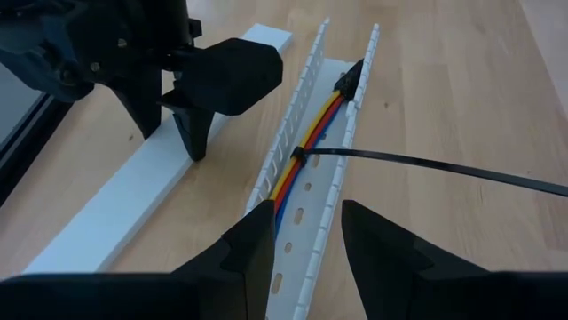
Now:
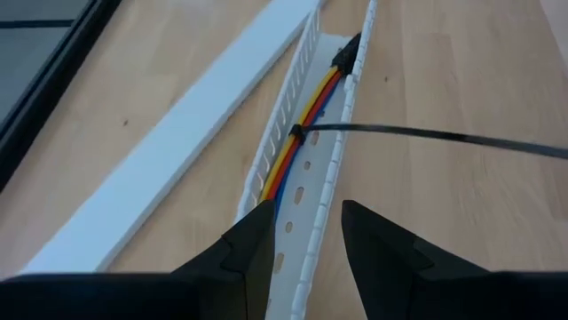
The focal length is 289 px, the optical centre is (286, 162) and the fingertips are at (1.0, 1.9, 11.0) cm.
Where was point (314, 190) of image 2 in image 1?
[314, 213]
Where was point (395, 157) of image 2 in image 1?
[394, 184]
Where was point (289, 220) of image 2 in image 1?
[289, 240]
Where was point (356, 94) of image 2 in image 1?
[357, 120]
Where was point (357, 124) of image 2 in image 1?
[357, 149]
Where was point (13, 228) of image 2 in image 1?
[10, 239]
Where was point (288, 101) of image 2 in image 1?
[291, 124]
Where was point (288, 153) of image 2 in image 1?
[290, 173]
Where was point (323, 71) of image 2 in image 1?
[326, 95]
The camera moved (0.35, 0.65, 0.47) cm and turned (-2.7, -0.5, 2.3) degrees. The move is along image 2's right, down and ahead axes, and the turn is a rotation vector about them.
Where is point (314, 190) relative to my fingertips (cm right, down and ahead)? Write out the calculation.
In image 1: (314, 213)
Lens distortion: small
Corrected for the turn = (314, 213) rotated by (2.7, 0.5, -2.3) degrees = (318, 198)
Disparity in y = 198 - 190 = 8 px, too small to triangulate
Estimated depth ≈ 21.4 cm
Right of the camera = (x - centre x) × depth / focal length = (314 - 286) × 21.4 / 289 = 2.1 cm
Down from the camera = (y - centre y) × depth / focal length = (190 - 162) × 21.4 / 289 = 2.1 cm
Offset = (right, down, depth) - fingertips = (2.1, 2.1, 21.4) - (1.0, 1.9, 11.0) = (1.1, 0.2, 10.4) cm
Between the fingers? no
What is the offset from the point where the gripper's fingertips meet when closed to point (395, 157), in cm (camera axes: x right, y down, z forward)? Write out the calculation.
In image 1: (394, 184)
Lens distortion: small
Corrected for the turn = (394, 184) rotated by (2.7, 0.5, -2.3) degrees = (397, 166)
Disparity in y = 166 - 157 = 9 px, too small to triangulate
Estimated depth ≈ 21.8 cm
Right of the camera = (x - centre x) × depth / focal length = (395 - 286) × 21.8 / 289 = 8.2 cm
Down from the camera = (y - centre y) × depth / focal length = (157 - 162) × 21.8 / 289 = -0.4 cm
Offset = (right, down, depth) - fingertips = (8.2, -0.4, 21.8) - (1.0, 1.9, 11.0) = (7.2, -2.3, 10.8) cm
Between the fingers? no
